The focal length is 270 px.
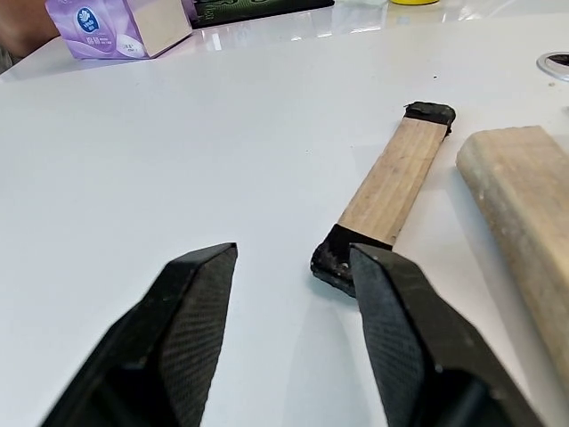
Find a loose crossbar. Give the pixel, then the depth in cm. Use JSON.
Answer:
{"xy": [391, 183], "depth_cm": 13.5}

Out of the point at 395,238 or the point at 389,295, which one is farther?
the point at 395,238

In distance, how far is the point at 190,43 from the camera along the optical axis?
1.246 ft

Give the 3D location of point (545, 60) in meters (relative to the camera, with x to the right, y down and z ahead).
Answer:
(0.218, -0.128, 0.225)

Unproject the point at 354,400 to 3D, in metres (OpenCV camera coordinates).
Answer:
(0.023, 0.060, 0.083)

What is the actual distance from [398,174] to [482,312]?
7.2cm

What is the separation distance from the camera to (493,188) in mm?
118

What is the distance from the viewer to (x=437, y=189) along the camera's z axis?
5.66 inches

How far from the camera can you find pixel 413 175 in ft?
0.449

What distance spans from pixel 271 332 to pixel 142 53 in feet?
1.219

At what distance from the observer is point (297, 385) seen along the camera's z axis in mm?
88

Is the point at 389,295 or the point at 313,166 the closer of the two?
the point at 389,295

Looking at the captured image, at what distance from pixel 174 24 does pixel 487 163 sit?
40.1cm

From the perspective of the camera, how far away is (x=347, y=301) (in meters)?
0.108

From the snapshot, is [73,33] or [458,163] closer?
[458,163]

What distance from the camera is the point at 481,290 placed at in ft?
0.340

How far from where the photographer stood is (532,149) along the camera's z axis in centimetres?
12.5

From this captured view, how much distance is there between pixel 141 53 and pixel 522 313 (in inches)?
16.56
